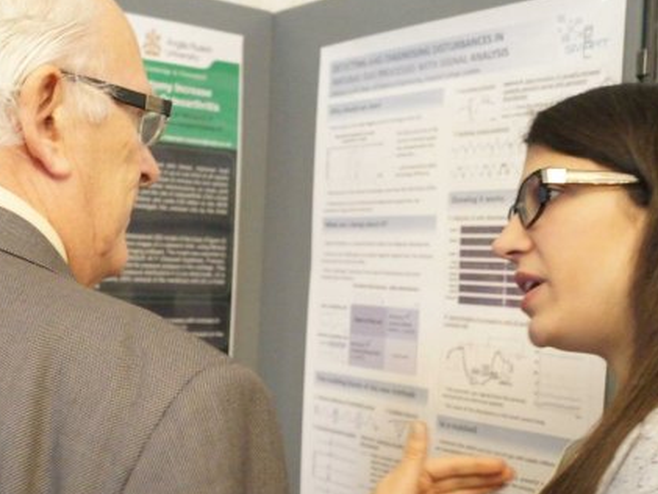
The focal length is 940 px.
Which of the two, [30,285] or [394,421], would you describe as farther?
[394,421]

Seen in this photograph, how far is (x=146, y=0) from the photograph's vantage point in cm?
163

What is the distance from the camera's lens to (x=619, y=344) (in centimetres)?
100

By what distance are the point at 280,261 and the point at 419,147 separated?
0.39 meters

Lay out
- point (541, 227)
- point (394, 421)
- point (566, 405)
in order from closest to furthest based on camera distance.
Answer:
point (541, 227) → point (566, 405) → point (394, 421)

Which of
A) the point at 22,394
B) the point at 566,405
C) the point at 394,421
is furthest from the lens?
the point at 394,421

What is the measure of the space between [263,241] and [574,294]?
878 mm

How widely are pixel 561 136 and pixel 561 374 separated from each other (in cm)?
39

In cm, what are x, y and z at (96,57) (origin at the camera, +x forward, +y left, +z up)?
(88, 22, 18)

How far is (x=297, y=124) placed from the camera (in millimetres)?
1723

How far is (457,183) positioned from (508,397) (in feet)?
1.07

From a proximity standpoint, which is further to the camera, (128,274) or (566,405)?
(128,274)

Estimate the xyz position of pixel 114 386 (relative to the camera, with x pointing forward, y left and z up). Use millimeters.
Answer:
(684, 157, -102)

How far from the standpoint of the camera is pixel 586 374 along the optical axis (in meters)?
1.28

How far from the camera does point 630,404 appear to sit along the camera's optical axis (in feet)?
2.87

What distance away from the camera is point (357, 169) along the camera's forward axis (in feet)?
5.24

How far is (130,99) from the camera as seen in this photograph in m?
0.92

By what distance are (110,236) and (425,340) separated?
0.67 meters

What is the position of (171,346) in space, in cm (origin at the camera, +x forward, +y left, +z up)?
(71, 12, -8)

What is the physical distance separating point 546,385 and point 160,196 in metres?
0.73

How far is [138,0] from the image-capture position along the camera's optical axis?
5.32ft

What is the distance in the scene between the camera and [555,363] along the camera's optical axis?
1314mm
